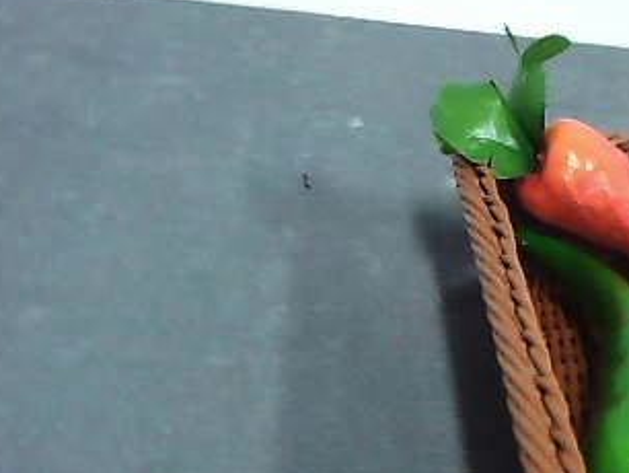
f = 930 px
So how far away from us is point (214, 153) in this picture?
19.5 inches
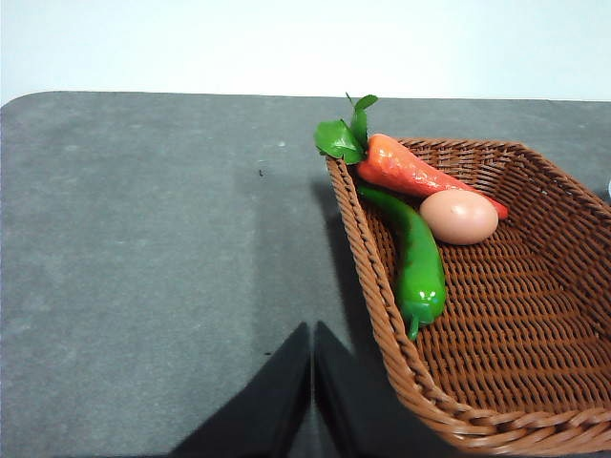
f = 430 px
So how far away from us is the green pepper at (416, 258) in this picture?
11.2 inches
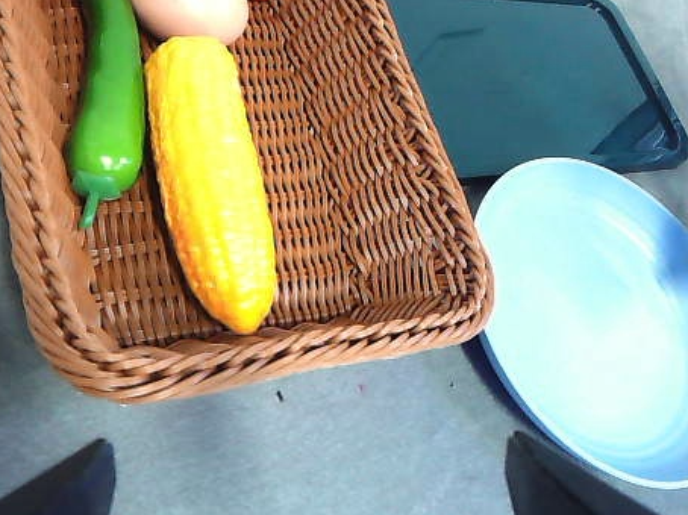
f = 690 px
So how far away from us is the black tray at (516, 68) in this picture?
19.8 inches
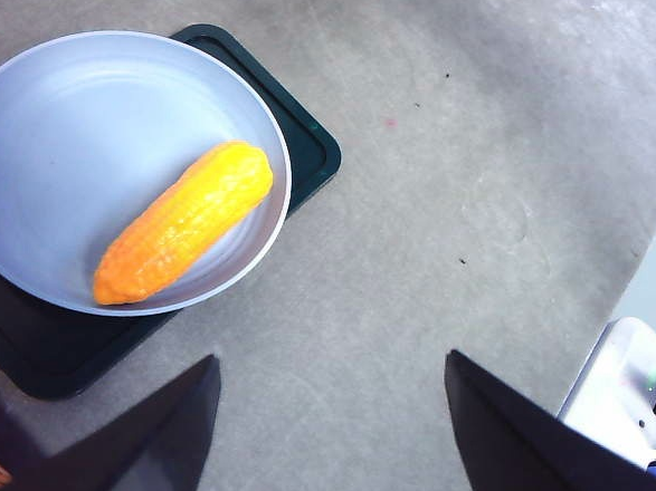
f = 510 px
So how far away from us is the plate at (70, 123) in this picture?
13.2 inches
